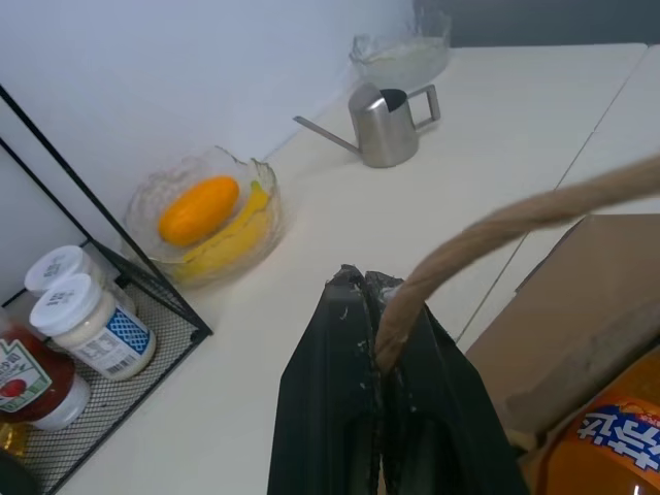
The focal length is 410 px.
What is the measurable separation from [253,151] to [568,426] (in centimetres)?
52.4

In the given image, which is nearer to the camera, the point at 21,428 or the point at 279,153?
the point at 21,428

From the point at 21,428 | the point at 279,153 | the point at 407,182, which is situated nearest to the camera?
the point at 21,428

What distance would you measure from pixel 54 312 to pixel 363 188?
0.340 meters

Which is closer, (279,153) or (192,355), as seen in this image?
(192,355)

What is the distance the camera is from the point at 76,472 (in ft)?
1.116

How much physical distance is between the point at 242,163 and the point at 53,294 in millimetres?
262

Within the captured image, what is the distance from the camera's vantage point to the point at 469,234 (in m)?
0.064

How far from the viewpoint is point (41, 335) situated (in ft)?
1.191

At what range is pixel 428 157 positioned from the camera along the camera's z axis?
0.501 m

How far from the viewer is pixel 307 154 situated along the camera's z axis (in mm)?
599

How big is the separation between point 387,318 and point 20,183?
0.485m

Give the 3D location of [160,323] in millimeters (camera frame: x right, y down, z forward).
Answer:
(-180, 78, 431)

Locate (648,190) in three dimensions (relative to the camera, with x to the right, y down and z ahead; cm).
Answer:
(5.2, -1.0, 6.6)

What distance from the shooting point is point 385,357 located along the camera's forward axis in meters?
0.064

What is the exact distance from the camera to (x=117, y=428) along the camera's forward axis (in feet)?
1.176

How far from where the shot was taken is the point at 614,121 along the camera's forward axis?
435 millimetres

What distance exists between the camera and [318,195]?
1.684 feet

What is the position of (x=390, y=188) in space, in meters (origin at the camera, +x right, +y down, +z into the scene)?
(0.071, -0.073, 0.481)

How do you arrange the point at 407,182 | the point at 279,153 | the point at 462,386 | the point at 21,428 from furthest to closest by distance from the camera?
the point at 279,153, the point at 407,182, the point at 21,428, the point at 462,386

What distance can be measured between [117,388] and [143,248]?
16.4cm

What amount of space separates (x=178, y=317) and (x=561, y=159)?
433 millimetres

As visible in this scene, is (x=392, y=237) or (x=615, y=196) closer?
(x=615, y=196)
